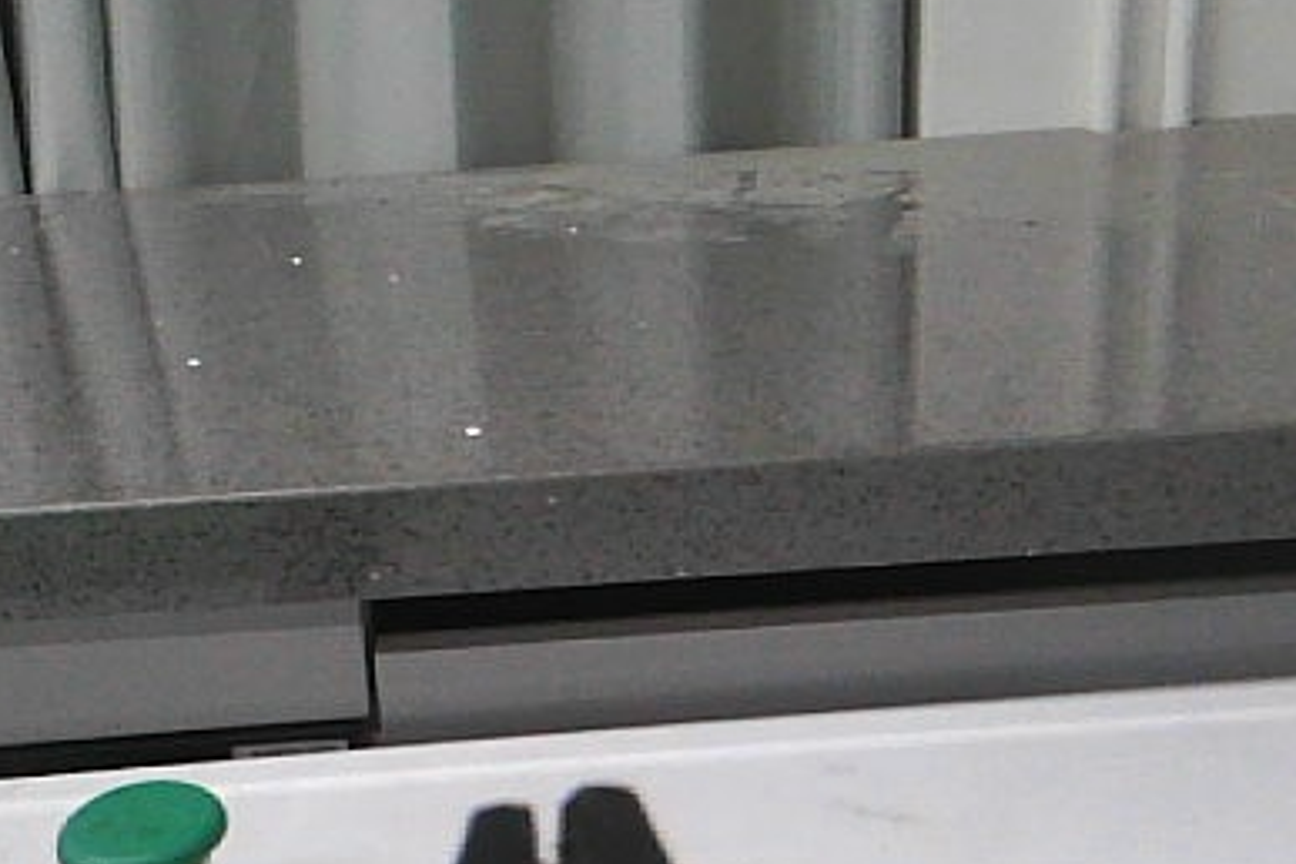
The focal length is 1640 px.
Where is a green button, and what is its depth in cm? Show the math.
Position in the image: (142, 835)
Opposite edges: (58, 835), (222, 835)
Span in pixels = 222 - 58 = 164 px
Physical span ~ 3.7 cm
Distance from the camera = focal length * physical span / span in pixels = 1640 * 3.7 / 164 = 37.0 cm
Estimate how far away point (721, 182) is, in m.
1.016
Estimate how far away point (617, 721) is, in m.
0.576
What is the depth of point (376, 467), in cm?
54.5
